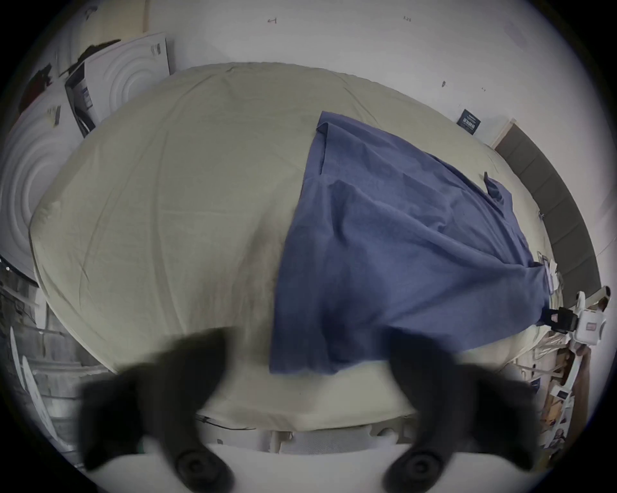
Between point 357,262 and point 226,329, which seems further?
point 357,262

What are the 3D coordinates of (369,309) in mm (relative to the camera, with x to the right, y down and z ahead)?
(52, 54, 147)

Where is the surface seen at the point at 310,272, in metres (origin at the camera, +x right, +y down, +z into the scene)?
(0.002, 0.021, 0.150)

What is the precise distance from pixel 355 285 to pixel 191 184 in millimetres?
193

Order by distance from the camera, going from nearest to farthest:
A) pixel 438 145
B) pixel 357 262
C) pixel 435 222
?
pixel 357 262 < pixel 435 222 < pixel 438 145

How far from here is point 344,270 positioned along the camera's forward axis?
15.7 centimetres

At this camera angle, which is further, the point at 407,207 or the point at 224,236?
the point at 407,207

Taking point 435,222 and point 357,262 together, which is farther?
point 435,222

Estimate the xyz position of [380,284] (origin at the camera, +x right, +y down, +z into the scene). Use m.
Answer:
(0.066, 0.035, 0.158)

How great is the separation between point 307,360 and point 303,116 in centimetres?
32.3

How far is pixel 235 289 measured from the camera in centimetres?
13.0

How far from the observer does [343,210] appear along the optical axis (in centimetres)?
17.9

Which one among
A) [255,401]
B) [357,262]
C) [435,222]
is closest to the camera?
[255,401]

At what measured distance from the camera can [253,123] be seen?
8.65 inches

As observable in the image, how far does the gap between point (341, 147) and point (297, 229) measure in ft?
0.465

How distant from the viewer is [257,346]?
0.394 ft

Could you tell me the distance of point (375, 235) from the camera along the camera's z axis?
17.7 centimetres

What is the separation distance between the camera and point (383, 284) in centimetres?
15.9

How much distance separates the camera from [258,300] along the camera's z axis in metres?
0.131

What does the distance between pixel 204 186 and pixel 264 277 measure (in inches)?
4.51

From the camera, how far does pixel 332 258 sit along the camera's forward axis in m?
0.159

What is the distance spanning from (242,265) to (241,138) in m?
0.172

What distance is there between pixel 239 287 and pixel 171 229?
0.088 meters
